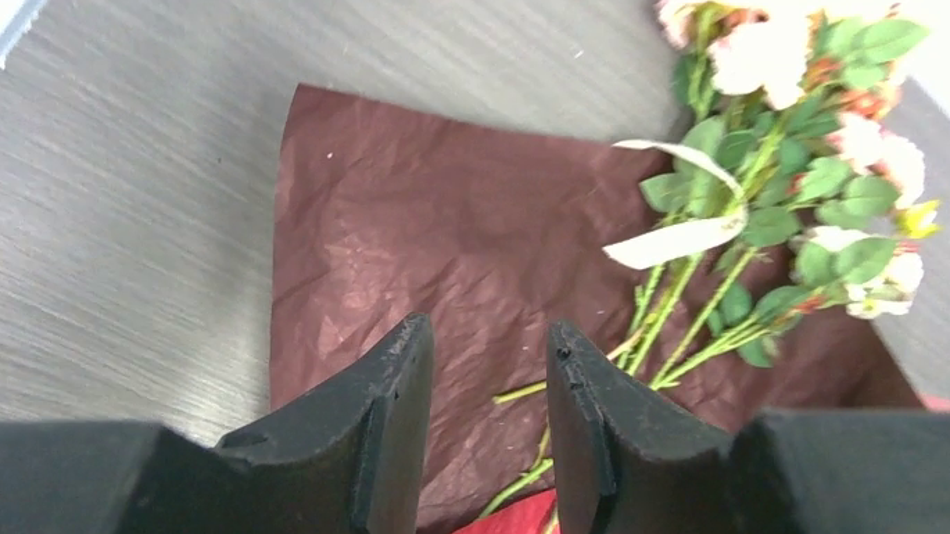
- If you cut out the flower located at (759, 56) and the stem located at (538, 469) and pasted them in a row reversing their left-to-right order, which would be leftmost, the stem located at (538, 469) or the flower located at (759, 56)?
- the flower
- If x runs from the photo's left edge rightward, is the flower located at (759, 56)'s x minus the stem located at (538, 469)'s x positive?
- yes
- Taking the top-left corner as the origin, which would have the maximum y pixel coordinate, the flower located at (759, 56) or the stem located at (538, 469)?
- the stem
